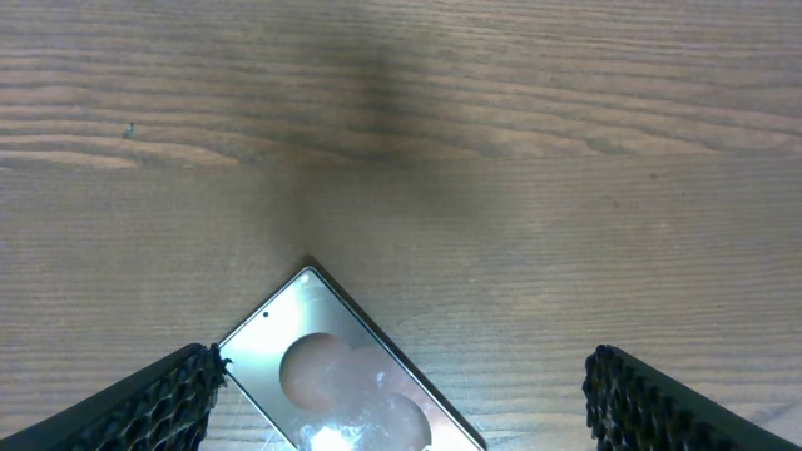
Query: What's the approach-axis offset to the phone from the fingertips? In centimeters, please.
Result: 10.9
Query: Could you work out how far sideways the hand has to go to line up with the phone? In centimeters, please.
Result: 4.9 to the left
